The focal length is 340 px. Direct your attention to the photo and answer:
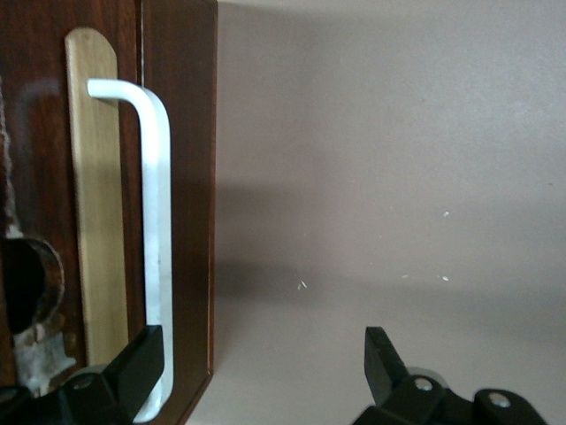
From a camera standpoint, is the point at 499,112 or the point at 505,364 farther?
the point at 505,364

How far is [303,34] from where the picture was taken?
27.2 centimetres

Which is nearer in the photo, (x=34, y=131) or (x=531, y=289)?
(x=34, y=131)

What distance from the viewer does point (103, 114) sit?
0.152 metres

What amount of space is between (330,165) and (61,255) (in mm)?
204

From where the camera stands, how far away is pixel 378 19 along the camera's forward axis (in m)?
0.261

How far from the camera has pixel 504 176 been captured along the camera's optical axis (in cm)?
26.4

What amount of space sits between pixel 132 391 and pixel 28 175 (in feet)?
0.283

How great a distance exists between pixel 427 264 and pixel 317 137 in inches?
5.52

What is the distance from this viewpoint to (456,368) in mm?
298

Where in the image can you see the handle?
(156, 222)

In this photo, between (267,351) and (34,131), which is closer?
(34,131)

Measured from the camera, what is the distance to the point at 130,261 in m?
0.182

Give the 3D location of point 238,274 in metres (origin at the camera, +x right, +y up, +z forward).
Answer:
(-0.044, -0.054, 0.320)

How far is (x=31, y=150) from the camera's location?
0.124 m

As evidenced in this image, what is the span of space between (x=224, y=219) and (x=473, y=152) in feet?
0.703

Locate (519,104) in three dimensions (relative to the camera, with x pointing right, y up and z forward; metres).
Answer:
(0.175, 0.083, 0.254)

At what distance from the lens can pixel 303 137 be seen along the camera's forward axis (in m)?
0.287
